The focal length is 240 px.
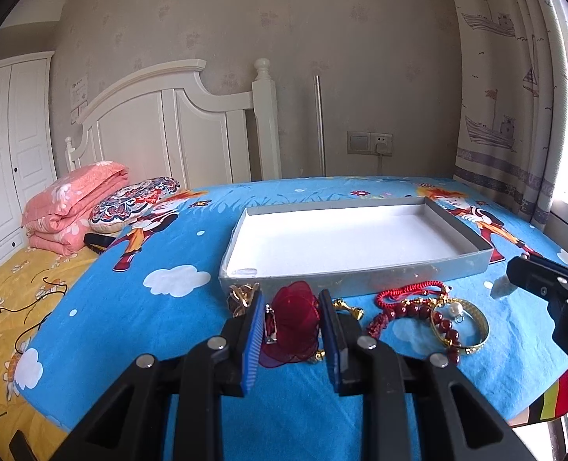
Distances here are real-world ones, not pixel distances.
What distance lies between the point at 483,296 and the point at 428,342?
0.097 meters

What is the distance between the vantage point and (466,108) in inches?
19.91

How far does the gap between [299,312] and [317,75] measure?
2.794 feet

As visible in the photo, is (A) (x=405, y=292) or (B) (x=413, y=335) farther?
(A) (x=405, y=292)

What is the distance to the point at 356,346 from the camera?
7.0 centimetres

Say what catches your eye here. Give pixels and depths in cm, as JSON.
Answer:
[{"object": "red flower clip", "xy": [295, 319], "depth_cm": 10.3}, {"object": "tray", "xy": [422, 271], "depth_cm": 20.0}]

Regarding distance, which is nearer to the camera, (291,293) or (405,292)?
(291,293)

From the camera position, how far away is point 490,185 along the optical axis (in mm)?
483

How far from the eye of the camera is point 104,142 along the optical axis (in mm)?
1054

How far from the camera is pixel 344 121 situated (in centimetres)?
83.7

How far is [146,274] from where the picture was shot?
0.891ft

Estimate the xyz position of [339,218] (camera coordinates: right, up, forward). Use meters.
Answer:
(0.081, 0.018, 0.349)

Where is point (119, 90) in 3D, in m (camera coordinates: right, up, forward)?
(-0.868, 0.738, 0.888)

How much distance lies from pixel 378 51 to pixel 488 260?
0.870m

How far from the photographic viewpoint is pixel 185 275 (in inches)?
10.49

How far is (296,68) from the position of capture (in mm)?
779

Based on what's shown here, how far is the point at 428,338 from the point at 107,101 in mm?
1571

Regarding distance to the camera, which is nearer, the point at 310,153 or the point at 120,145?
the point at 310,153
